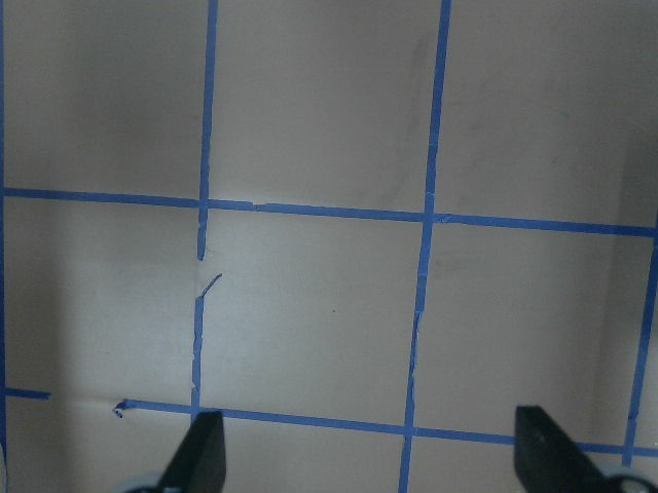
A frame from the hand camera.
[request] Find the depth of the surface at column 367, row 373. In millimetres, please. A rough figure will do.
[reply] 535
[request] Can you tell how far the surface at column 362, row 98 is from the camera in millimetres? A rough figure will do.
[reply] 503
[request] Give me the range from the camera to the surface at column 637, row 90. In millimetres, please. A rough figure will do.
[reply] 480
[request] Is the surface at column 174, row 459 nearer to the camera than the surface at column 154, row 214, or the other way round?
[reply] surface at column 174, row 459
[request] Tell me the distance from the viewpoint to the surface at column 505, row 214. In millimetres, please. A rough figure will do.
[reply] 504
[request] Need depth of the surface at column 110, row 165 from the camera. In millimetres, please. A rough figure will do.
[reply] 534
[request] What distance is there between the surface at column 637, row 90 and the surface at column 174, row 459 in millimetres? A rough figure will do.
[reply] 545
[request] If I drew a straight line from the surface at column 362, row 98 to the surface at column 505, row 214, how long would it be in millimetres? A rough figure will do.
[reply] 194
